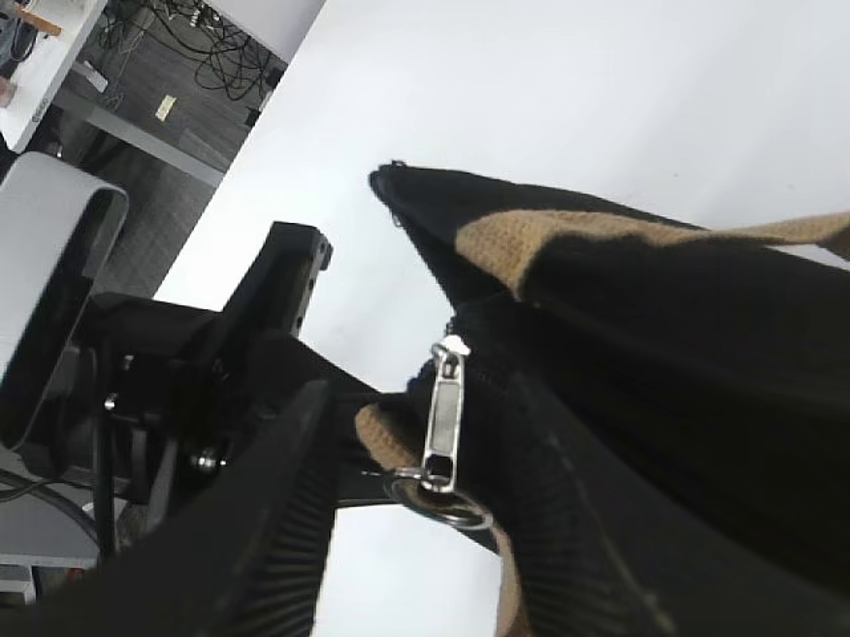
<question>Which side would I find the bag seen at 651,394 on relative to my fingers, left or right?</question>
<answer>right</answer>
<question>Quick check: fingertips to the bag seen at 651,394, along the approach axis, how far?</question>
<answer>approximately 1.2 cm</answer>
